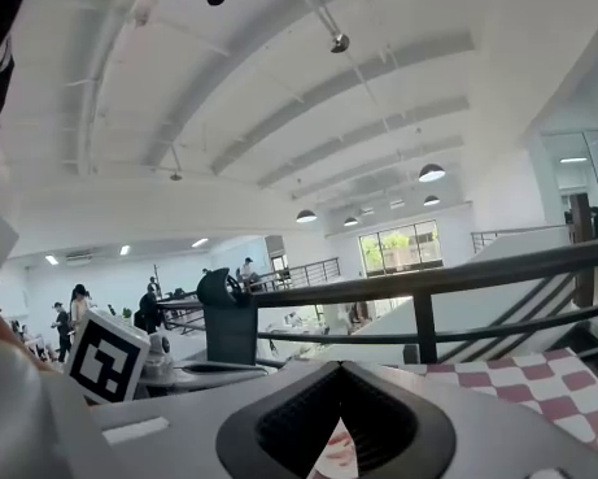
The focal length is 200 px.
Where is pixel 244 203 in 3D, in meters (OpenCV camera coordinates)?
(-1.311, -0.871, 4.761)

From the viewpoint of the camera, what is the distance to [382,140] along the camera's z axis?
3769mm

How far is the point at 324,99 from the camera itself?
2706 mm

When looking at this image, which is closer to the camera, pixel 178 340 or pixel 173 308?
pixel 178 340

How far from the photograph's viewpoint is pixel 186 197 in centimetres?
398.2

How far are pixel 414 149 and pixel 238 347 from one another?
5.23 m

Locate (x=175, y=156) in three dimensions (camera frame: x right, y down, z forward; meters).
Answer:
(-2.275, -1.519, 3.342)

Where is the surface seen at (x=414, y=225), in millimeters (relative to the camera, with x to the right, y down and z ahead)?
(3186, -463, 4849)

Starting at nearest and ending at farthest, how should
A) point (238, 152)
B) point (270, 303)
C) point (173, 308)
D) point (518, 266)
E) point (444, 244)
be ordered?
point (518, 266) → point (270, 303) → point (173, 308) → point (238, 152) → point (444, 244)

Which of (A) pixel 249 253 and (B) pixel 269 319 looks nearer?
(B) pixel 269 319

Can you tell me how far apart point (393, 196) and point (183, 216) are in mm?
5319

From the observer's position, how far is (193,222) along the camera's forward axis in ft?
13.15

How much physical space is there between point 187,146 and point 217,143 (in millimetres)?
534

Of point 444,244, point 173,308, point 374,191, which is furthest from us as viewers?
point 374,191

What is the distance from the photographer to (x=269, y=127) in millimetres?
3309

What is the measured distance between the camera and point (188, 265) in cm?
481.7

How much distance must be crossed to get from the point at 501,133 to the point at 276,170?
4.63 metres

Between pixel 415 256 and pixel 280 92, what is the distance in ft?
15.90

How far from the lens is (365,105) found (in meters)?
2.99

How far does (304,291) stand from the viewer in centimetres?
78.2

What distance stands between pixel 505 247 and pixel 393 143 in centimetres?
347.0

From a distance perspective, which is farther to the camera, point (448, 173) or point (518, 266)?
point (448, 173)

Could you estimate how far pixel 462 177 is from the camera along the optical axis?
161.68 inches
